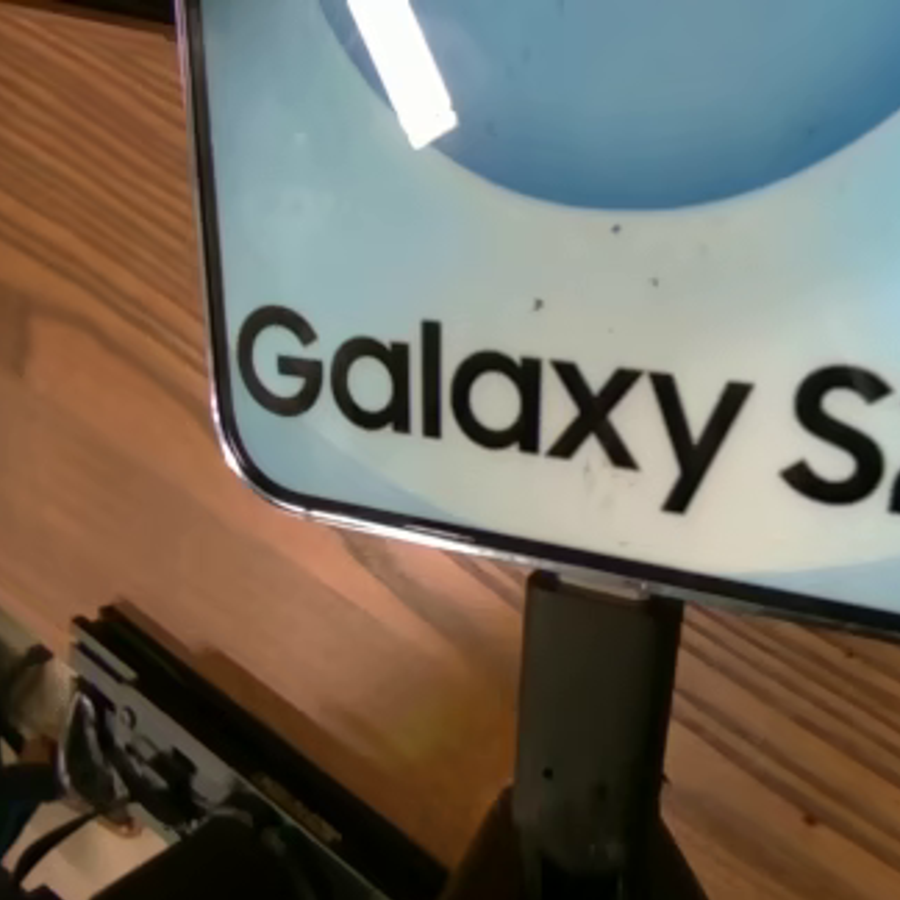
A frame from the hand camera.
### alignment move for the phone at (x=731, y=293)?
It needs 1.0 centimetres to the right and 5.9 centimetres up.

### How far into the scene is the phone at (x=731, y=293), counting from the camera?
It's about 5.8 centimetres away.

